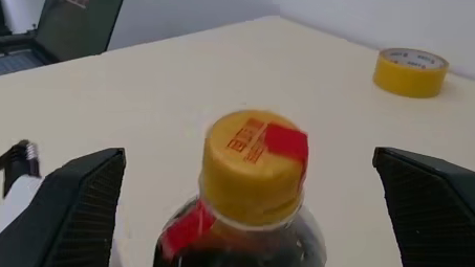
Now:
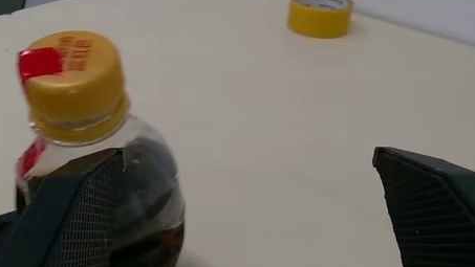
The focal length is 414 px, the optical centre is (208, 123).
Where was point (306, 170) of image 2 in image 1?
hidden
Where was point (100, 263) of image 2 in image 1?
on the gripper
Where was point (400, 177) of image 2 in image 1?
on the gripper
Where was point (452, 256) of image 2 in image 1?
on the gripper
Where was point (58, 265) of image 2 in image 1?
on the gripper
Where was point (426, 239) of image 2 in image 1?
on the gripper
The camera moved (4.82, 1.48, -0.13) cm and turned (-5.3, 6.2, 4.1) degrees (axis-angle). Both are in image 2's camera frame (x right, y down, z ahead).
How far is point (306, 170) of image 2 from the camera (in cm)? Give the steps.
Same point in image 1: hidden, so can't triangulate
Depth by eye: about 32.8 cm
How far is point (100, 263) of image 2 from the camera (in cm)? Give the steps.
Same point in image 1: it moves with the camera, so can't triangulate
Depth by eye: about 8.6 cm
